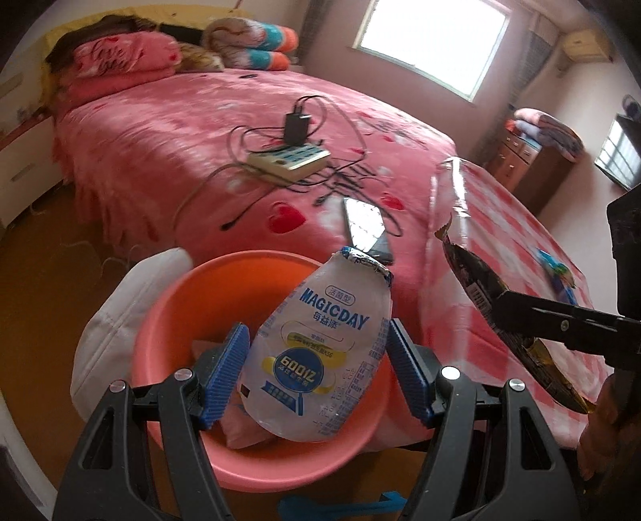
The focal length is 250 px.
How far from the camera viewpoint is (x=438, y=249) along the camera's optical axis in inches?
11.54

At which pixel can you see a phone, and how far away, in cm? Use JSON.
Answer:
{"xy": [367, 229], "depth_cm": 35.6}

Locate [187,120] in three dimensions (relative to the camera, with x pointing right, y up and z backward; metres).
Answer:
(-0.341, 0.374, -0.505)

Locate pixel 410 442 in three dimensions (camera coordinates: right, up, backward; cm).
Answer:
(9.0, -17.3, -17.7)

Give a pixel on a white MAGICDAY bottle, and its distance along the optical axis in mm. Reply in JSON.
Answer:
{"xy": [321, 353], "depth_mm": 97}

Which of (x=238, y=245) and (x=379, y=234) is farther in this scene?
(x=379, y=234)

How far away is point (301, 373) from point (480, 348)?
0.155 metres

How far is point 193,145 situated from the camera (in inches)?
16.17

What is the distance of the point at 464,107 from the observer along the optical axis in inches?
72.16

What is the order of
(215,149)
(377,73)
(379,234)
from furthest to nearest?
(377,73) > (215,149) > (379,234)

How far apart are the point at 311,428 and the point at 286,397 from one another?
0.018 meters

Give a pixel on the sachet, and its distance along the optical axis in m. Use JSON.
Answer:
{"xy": [477, 289], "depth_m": 0.100}

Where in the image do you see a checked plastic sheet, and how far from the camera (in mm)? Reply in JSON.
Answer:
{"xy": [501, 241], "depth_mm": 290}

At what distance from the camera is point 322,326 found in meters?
0.102

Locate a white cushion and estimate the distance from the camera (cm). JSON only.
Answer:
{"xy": [116, 321], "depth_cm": 18.1}

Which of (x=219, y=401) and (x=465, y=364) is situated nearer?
(x=219, y=401)

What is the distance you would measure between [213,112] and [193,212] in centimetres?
44.9

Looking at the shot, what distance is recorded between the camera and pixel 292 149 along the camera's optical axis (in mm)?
442

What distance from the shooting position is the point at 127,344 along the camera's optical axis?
7.28 inches

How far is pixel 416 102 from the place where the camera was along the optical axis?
2.060 meters

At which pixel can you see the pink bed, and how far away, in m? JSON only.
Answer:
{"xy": [180, 132], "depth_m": 0.443}

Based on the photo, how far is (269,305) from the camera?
288 millimetres

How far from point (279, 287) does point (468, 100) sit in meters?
2.771
